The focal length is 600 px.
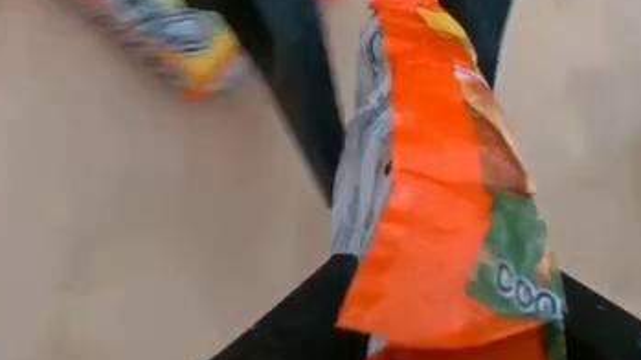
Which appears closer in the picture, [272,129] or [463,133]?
[463,133]

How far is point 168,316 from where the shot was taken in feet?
0.77

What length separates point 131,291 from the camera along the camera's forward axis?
236 millimetres

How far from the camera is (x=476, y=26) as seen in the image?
0.15m

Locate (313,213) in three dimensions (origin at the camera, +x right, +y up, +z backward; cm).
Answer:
(-0.3, -1.5, -26.3)

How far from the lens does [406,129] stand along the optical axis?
0.09 m

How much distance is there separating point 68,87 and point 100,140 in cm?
2.8

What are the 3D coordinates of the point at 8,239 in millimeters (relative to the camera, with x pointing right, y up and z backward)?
(-118, -23, -234)

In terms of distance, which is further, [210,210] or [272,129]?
[272,129]

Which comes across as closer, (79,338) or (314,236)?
(79,338)

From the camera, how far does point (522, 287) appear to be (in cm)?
6.8

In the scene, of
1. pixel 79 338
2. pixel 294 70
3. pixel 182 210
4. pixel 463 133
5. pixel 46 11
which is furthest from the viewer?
pixel 46 11

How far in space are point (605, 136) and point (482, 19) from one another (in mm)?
205

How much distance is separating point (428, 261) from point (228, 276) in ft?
0.61

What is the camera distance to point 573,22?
345mm

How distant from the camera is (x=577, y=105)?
12.67 inches

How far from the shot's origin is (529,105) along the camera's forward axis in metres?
0.31

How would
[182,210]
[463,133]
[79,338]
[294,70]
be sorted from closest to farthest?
[463,133] → [294,70] → [79,338] → [182,210]

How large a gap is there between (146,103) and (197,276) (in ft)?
0.26

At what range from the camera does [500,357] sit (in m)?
0.07

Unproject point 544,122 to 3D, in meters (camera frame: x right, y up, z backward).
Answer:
(0.121, 0.031, -0.312)

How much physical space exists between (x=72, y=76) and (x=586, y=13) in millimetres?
289

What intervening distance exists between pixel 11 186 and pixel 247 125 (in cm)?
9.7
